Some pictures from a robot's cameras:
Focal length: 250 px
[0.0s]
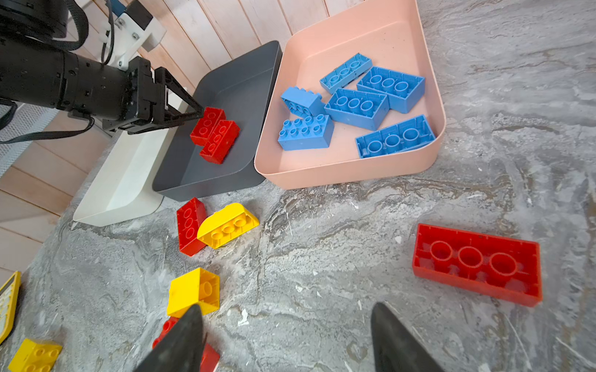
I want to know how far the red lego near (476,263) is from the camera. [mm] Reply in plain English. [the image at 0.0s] It's roughly 167 millimetres from the lens.
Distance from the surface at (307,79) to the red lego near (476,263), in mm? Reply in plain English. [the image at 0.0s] roughly 316 millimetres
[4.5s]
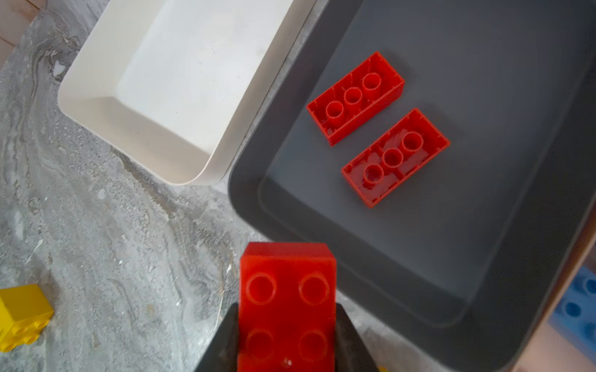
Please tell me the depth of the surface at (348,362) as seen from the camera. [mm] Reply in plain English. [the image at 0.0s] 183 millimetres.
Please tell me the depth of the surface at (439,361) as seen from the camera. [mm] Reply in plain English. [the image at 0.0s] 164 millimetres or so.
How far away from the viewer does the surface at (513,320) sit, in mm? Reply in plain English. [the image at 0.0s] The surface at (513,320) sits about 160 millimetres away.
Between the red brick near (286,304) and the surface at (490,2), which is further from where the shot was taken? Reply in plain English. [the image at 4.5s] Farther: the surface at (490,2)
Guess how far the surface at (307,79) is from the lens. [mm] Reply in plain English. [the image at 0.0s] About 385 millimetres.
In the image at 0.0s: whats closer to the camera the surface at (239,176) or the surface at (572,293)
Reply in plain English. Looks like the surface at (572,293).
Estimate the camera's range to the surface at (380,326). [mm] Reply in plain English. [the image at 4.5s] It's 179 millimetres away.
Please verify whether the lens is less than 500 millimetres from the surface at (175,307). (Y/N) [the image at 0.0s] Y
